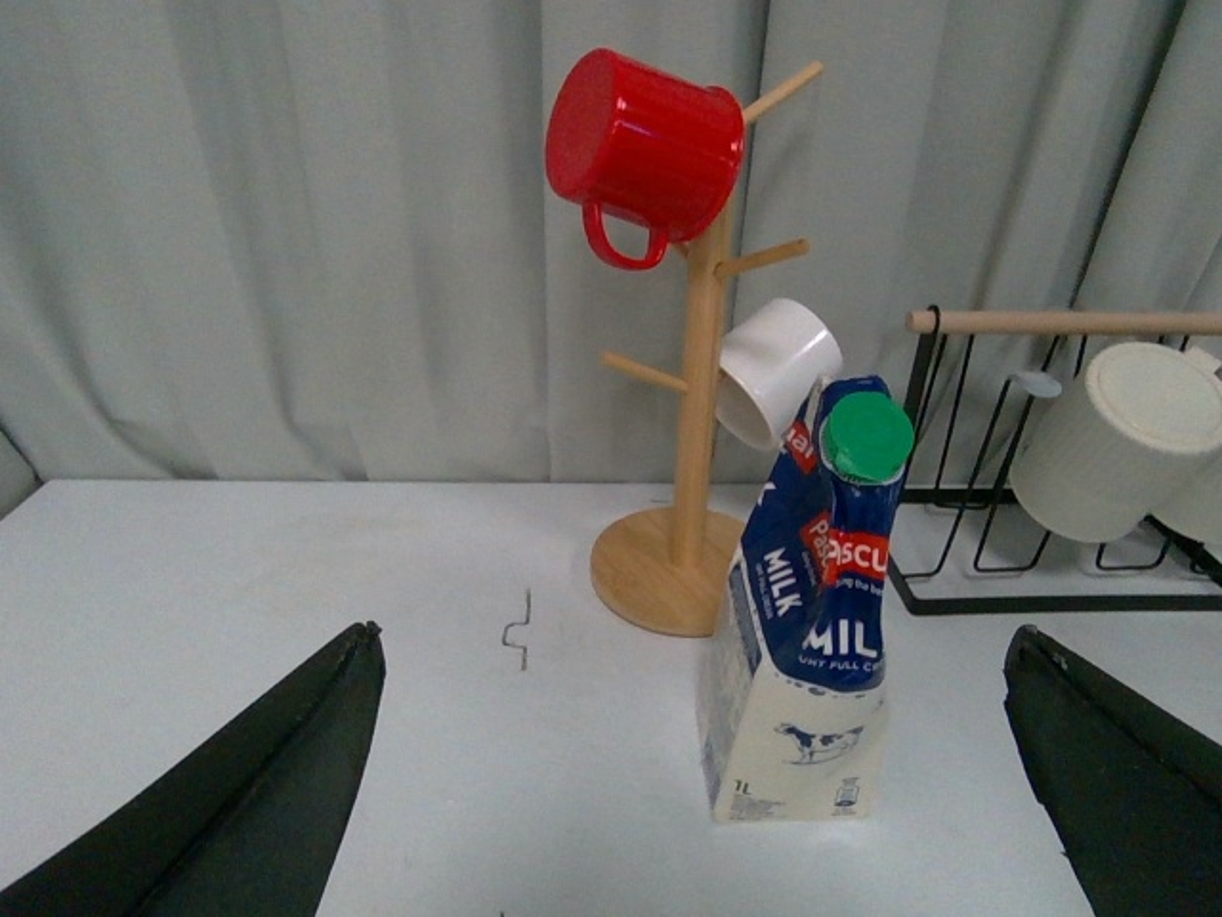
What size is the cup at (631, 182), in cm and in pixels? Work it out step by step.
Real size ≈ 8.2 cm
Opposite edges: (605, 260), (668, 74)
Apparent size = √((668 - 605)² + (260 - 74)²) = 196 px
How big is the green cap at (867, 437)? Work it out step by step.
Real size ≈ 3.1 cm
Opposite edges: (835, 405), (898, 469)
Apparent size = √((898 - 835)² + (469 - 405)²) = 90 px
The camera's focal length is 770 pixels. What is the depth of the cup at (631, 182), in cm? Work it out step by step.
Distance from the camera = focal length · real size / apparent size = 770 · 8.2 / 196 = 32.2 cm
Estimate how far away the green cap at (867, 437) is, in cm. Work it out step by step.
Distance from the camera = focal length · real size / apparent size = 770 · 3.1 / 90 = 26.5 cm
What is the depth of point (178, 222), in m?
0.461
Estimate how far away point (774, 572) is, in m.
0.325
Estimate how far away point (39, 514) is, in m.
0.569
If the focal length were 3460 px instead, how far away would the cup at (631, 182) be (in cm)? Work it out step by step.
Distance from the camera = focal length · real size / apparent size = 3460 · 8.2 / 196 = 144.8 cm
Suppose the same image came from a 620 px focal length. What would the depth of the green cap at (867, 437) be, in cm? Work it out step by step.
Distance from the camera = focal length · real size / apparent size = 620 · 3.1 / 90 = 21.4 cm
